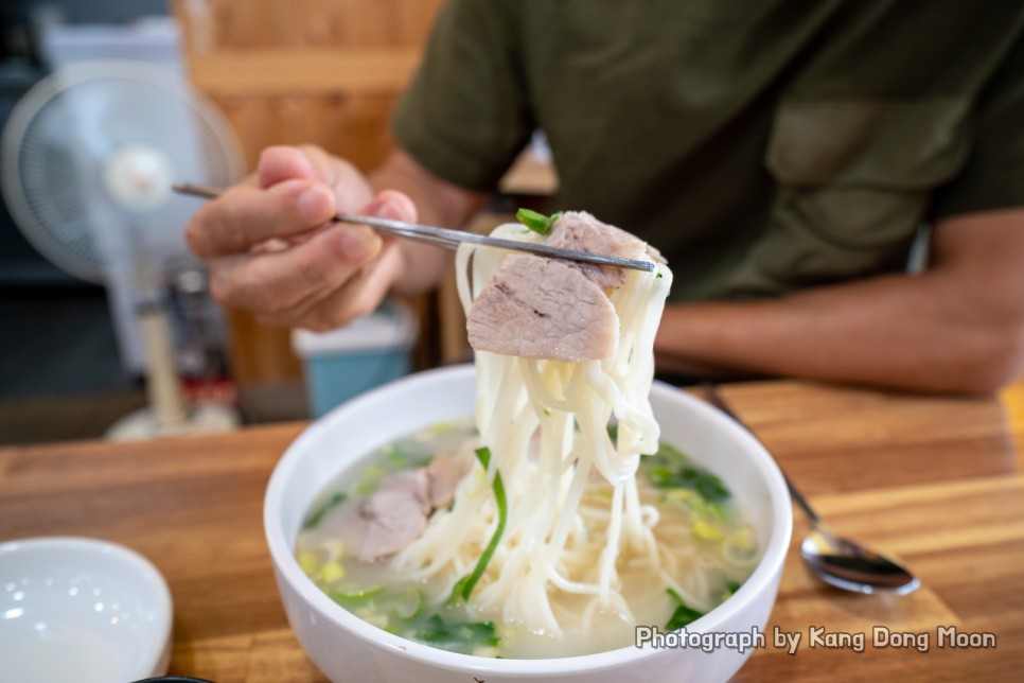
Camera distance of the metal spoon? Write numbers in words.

Four hundred twenty-eight millimetres

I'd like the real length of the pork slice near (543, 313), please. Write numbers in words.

Fifty-five millimetres

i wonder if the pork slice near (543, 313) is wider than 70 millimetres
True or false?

False

